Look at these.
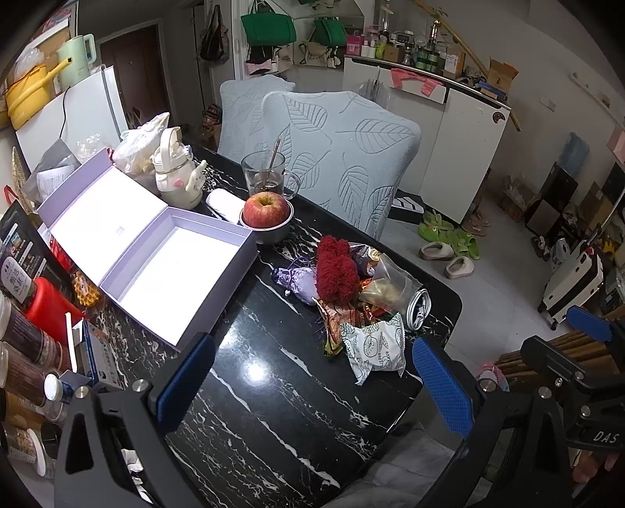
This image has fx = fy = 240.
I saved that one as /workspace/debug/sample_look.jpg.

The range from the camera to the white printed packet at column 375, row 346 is 27.5 centimeters.
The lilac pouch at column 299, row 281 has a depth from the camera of 35.1 centimeters.
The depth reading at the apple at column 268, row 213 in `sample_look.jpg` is 38.4 centimeters.
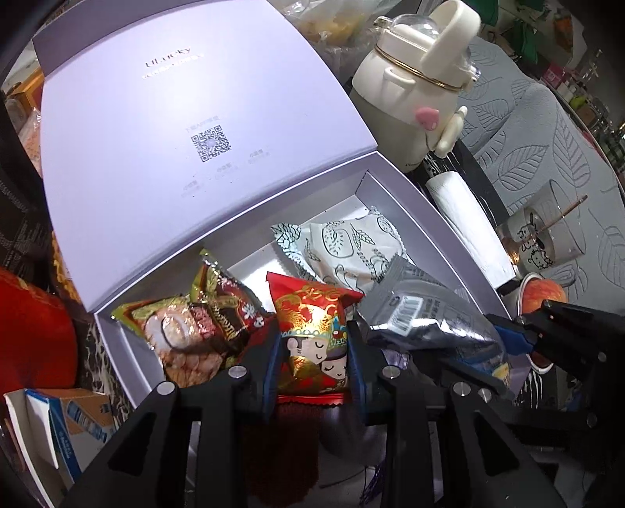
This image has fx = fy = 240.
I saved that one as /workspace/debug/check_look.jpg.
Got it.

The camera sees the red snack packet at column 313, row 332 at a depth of 9.9 centimeters.
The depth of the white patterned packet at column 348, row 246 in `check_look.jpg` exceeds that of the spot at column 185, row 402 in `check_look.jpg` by 7.9 centimeters.
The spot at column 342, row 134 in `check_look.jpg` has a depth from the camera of 15.0 centimeters.
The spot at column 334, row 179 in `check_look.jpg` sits 16.2 centimeters from the camera.
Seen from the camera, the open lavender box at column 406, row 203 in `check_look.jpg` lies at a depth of 17.0 centimeters.
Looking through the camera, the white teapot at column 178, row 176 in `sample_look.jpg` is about 42.2 centimeters away.
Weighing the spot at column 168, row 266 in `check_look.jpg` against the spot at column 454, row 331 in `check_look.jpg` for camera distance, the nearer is the spot at column 454, row 331 in `check_look.jpg`.
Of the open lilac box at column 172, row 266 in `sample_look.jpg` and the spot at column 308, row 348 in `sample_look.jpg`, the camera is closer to the spot at column 308, row 348 in `sample_look.jpg`.
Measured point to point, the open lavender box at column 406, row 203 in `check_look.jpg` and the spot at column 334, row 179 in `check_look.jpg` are 5.9 centimeters apart.
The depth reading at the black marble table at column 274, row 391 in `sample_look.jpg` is 28.7 centimeters.
